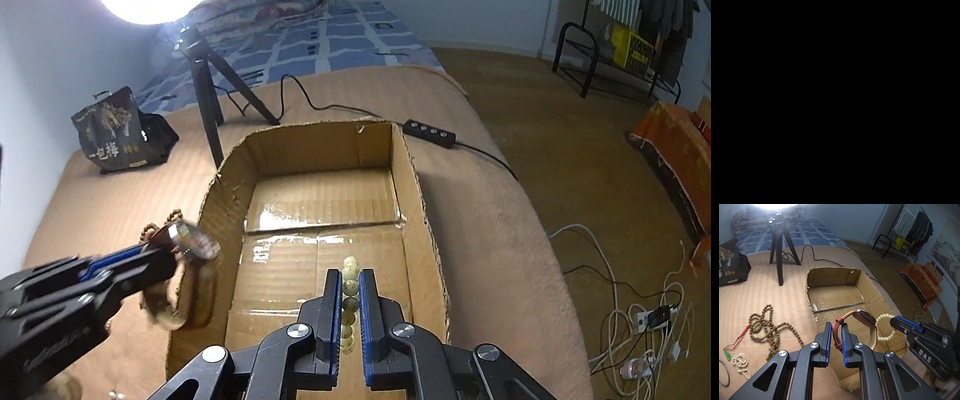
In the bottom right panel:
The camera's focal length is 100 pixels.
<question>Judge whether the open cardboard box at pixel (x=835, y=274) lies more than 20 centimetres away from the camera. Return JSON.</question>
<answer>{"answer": true}</answer>
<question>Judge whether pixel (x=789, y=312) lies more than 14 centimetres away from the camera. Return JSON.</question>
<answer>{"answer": true}</answer>
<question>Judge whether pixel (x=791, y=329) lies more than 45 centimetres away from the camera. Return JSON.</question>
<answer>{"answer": false}</answer>
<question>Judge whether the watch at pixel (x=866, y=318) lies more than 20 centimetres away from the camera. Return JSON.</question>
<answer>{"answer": false}</answer>
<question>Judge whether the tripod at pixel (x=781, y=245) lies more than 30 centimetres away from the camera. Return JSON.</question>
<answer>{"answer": false}</answer>
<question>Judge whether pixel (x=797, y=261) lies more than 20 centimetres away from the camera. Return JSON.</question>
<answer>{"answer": true}</answer>
